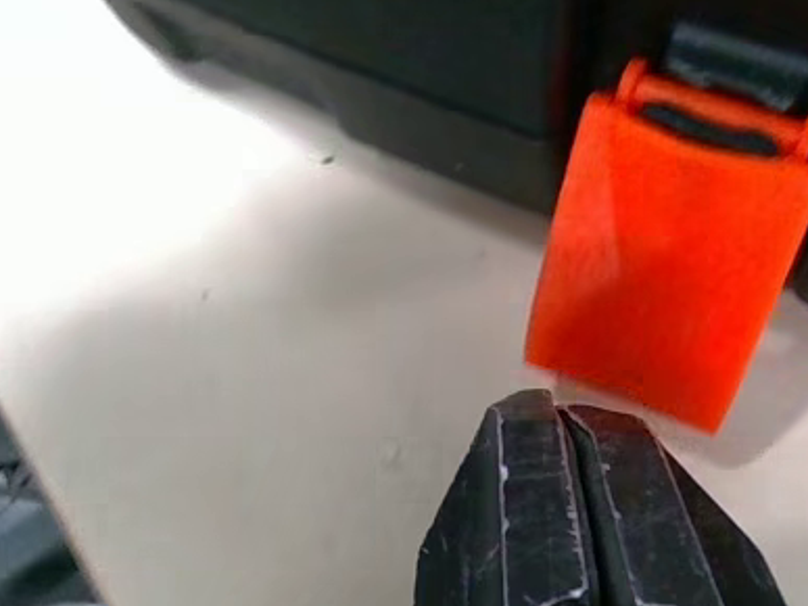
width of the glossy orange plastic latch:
2.8 centimeters
